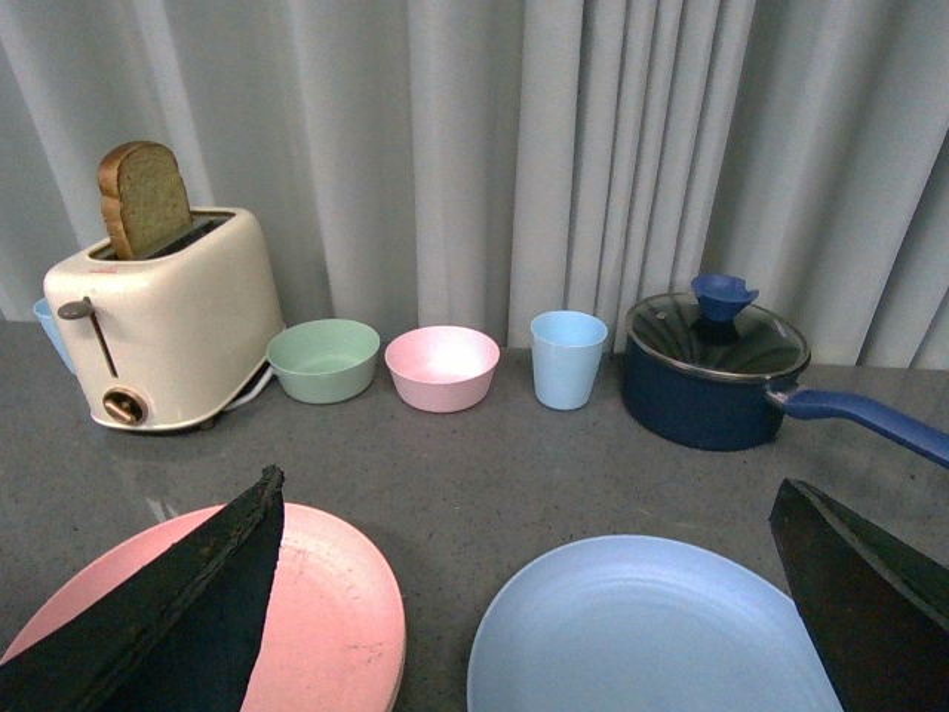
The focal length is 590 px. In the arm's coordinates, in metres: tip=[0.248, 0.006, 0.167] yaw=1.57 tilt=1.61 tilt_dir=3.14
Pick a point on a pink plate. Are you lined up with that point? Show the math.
Pink plate: at (319, 608)
Spot straight below the gripper: below the picture
Error right in the picture ≈ -0.118 m
Error up in the picture ≈ 0.189 m
Picture right, in the arm's axes = (cos(yaw), sin(yaw)) = (cos(1.57), sin(1.57)) = (0.001, 1.000)
Picture up, in the arm's axes = (-sin(yaw), cos(yaw)) = (-1.000, 0.001)
Move = error right * picture right + error up * picture up = -0.118 * (0.001, 1.000) + 0.189 * (-1.000, 0.001) = (-0.189, -0.118) m
Goal = tip + move = (0.248, 0.006) + (-0.189, -0.118) = (0.059, -0.112) m
Distance to move = sqrt((-0.189)^2 + (-0.118)^2) = 0.223 m
Lined up (within 0.02 m)? 0.223 >= 0.02, so no
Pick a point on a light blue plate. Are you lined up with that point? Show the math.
Light blue plate: at (653, 631)
Spot straight below the gripper: below the picture
Error right in the picture ≈ 0.100 m
Error up in the picture ≈ 0.178 m
Picture right, in the arm's axes = (cos(yaw), sin(yaw)) = (cos(1.57), sin(1.57)) = (0.001, 1.000)
Picture up, in the arm's axes = (-sin(yaw), cos(yaw)) = (-1.000, 0.001)
Move = error right * picture right + error up * picture up = 0.100 * (0.001, 1.000) + 0.178 * (-1.000, 0.001) = (-0.178, 0.100) m
Goal = tip + move = (0.248, 0.006) + (-0.178, 0.100) = (0.070, 0.106) m
Distance to move = sqrt((-0.178)^2 + 0.100^2) = 0.204 m
Lined up (within 0.02 m)? 0.204 >= 0.02, so no
